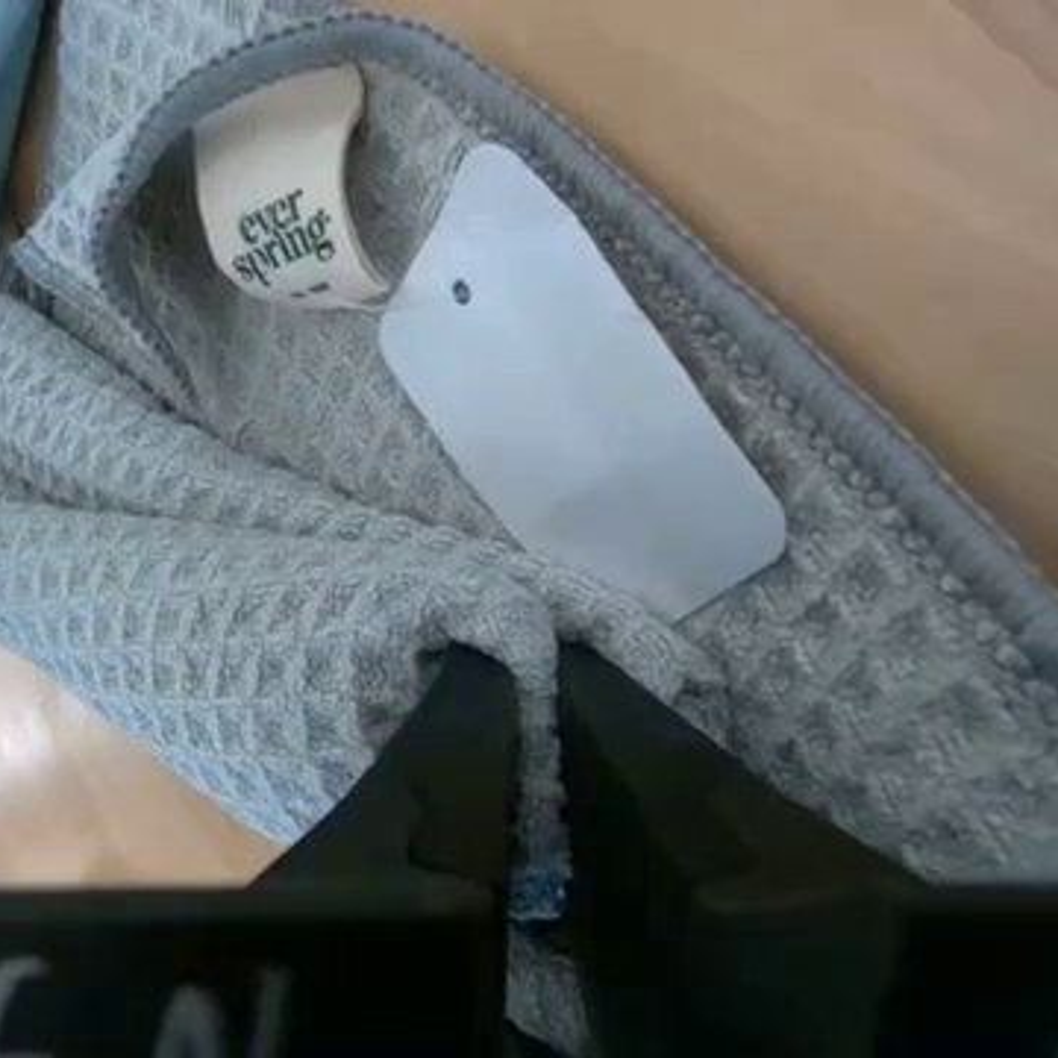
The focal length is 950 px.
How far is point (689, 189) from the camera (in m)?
0.09
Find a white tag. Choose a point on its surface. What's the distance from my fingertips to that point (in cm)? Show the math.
Where the fingertips would meet: at (543, 688), depth ~ 10.9 cm
White tag: at (609, 471), depth ~ 10.5 cm
Ahead = object depth - fingertip depth = 10.5 - 10.9 = -0.4 cm
Right of the fingertips ~ 0.7 cm
Down from the fingertips ~ -2.5 cm
Distance = sqrt(ahead**2 + right**2 + down**2) = sqrt((-0.4)**2 + 0.7**2 + (-2.5)**2) = 2.6 cm
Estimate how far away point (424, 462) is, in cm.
12.5
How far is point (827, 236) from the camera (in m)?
0.09
